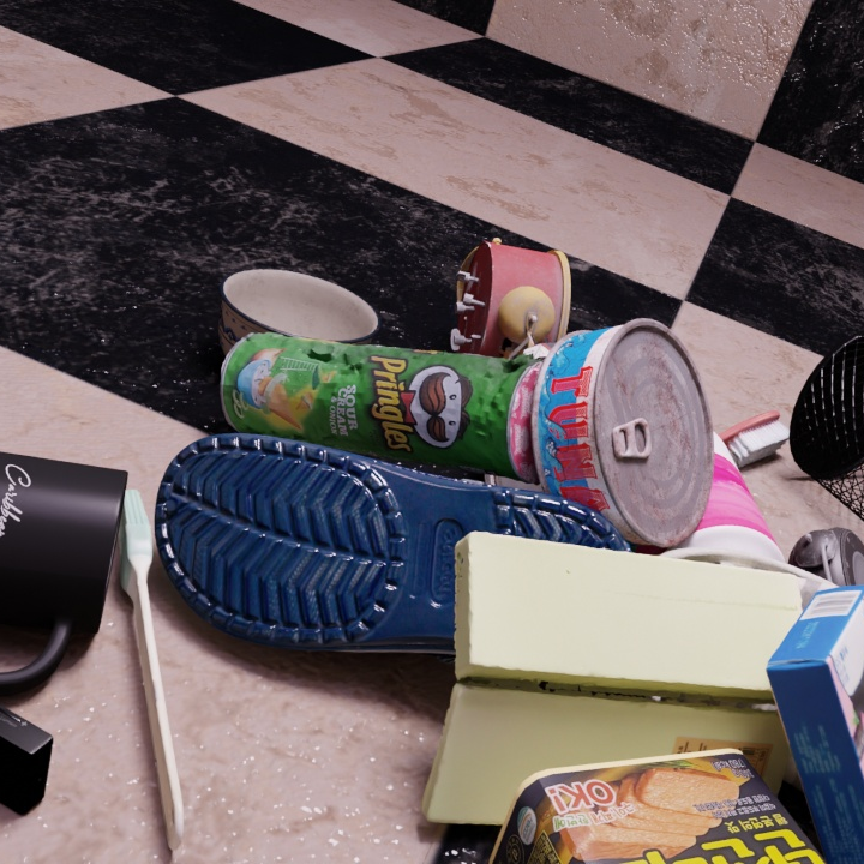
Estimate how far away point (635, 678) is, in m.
0.498
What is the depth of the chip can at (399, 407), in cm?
67.6
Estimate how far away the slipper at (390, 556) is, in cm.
58.6
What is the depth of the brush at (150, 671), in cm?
51.3
